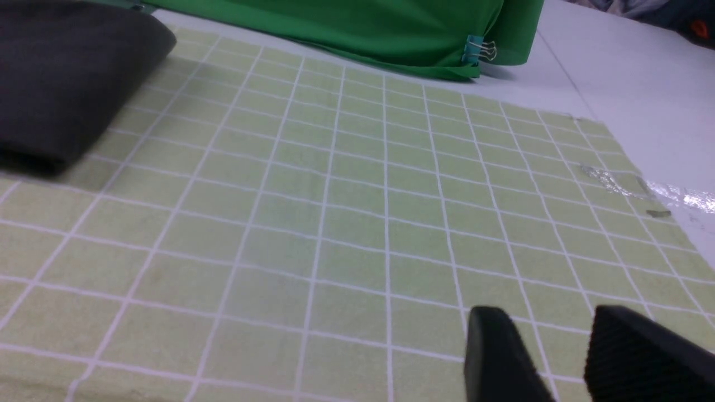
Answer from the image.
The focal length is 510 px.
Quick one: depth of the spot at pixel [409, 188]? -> The spot at pixel [409, 188] sits about 41.3 cm away.
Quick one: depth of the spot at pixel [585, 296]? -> The spot at pixel [585, 296] sits about 35.8 cm away.
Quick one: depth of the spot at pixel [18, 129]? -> The spot at pixel [18, 129] sits about 32.7 cm away.
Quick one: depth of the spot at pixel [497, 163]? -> The spot at pixel [497, 163] sits about 48.5 cm away.
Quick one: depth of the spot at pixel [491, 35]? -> The spot at pixel [491, 35] sits about 64.2 cm away.
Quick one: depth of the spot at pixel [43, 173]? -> The spot at pixel [43, 173] sits about 32.5 cm away.
